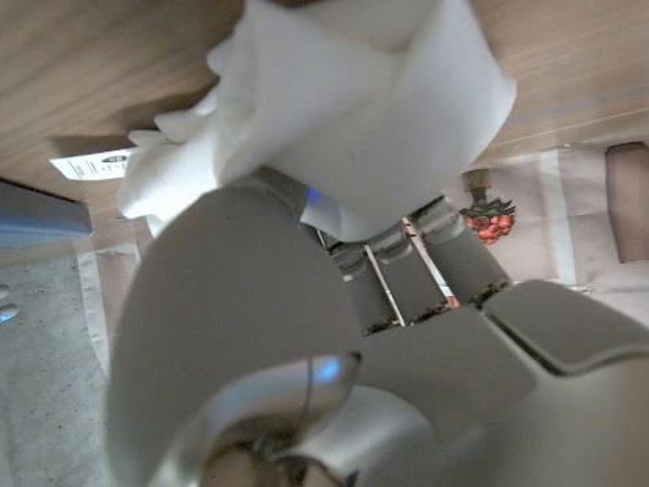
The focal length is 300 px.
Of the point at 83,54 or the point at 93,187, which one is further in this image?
the point at 93,187

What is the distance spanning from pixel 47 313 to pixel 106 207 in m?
0.755

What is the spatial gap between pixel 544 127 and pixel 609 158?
248 millimetres

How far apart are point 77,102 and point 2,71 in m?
0.019

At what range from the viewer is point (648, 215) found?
0.405 meters

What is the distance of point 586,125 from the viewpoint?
1.003ft

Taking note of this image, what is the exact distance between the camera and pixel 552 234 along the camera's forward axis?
448 mm

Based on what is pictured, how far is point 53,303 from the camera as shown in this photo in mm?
811

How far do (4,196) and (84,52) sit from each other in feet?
0.418

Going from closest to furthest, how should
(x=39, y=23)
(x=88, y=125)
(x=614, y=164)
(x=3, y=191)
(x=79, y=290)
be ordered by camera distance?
(x=39, y=23) < (x=88, y=125) < (x=3, y=191) < (x=614, y=164) < (x=79, y=290)

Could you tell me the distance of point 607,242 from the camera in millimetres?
423

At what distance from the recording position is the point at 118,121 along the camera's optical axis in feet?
0.378

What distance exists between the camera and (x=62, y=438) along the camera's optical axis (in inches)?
30.87

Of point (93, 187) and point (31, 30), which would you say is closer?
point (31, 30)

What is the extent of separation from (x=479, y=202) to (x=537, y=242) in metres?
0.105

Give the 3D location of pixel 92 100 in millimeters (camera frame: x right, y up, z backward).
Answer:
(-72, 41, -100)

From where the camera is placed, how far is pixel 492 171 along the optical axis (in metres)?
0.475

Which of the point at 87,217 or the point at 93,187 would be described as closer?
the point at 93,187

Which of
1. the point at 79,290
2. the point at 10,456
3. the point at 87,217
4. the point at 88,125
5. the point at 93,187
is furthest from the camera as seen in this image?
the point at 79,290

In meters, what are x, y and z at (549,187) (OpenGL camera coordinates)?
(0.349, 0.079, -0.448)

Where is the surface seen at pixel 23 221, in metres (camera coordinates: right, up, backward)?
(-0.160, 0.011, -0.171)

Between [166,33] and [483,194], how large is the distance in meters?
0.504

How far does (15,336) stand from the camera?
743 mm
